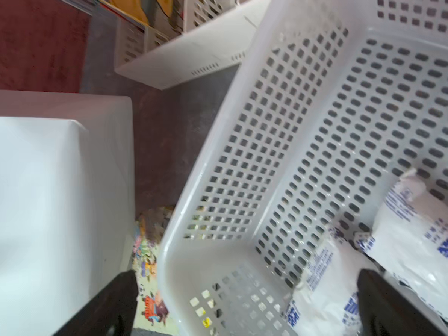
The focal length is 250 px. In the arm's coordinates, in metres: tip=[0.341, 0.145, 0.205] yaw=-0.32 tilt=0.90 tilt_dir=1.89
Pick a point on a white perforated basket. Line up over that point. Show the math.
White perforated basket: pixel (426, 57)
Spot straight below the gripper: (360, 238)
Error right in the image ≈ 0.068 m
Error up in the image ≈ 0.149 m
Image right, in the arm's axes = (cos(yaw), sin(yaw)) = (cos(-0.32), sin(-0.32)) = (0.949, -0.315)
Image up, in the arm's axes = (-sin(yaw), cos(yaw)) = (0.315, 0.949)
Move = error right * image right + error up * image up = 0.068 * (0.949, -0.315) + 0.149 * (0.315, 0.949) = (0.111, 0.120) m
New position = tip + move = (0.341, 0.145) + (0.111, 0.120) = (0.452, 0.265) m
Distance to move = sqrt(0.111^2 + 0.120^2) = 0.163 m
Lined up before the move (within 0.02 m)? 0.163 >= 0.02, so no
